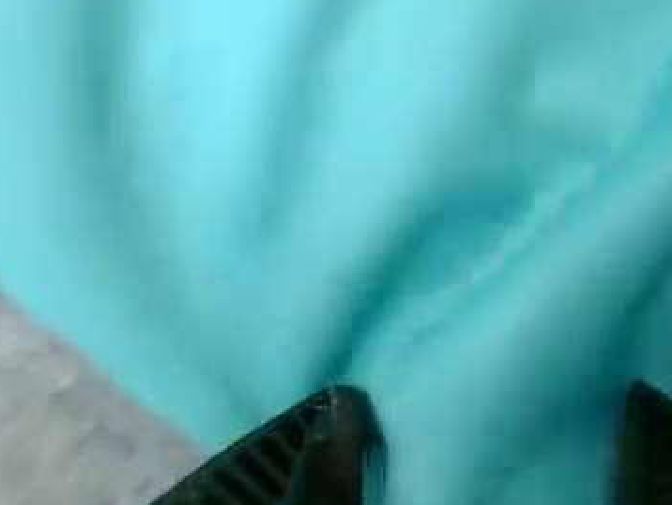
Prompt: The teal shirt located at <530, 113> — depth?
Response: 120 millimetres.

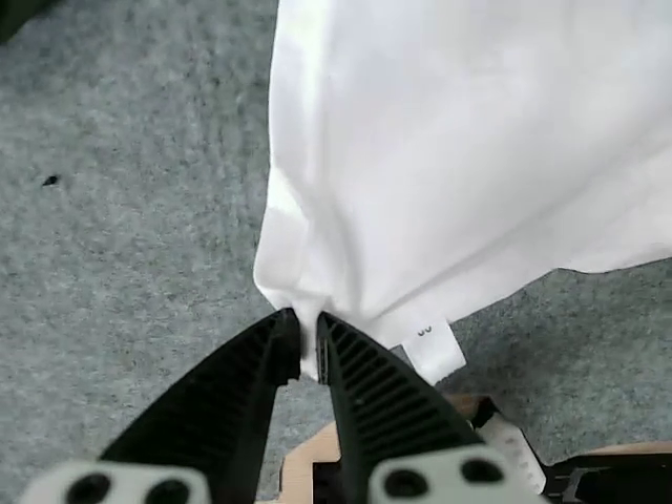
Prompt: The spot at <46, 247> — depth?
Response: 214 millimetres.

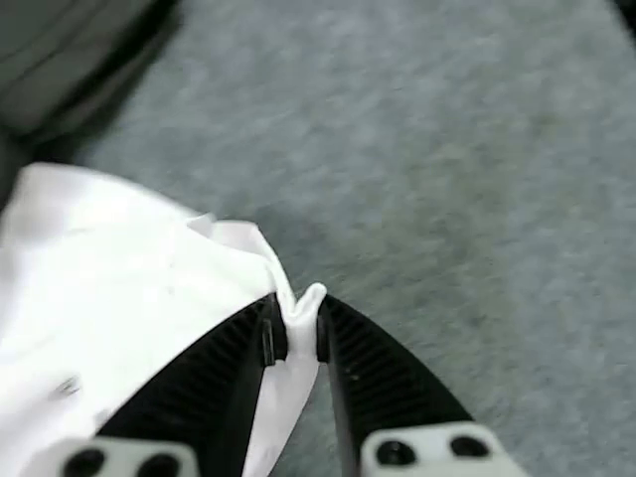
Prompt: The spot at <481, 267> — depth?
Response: 220 millimetres.

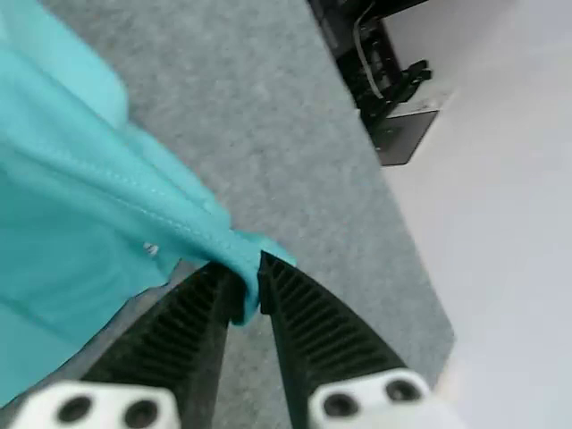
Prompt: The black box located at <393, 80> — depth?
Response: 1485 millimetres.

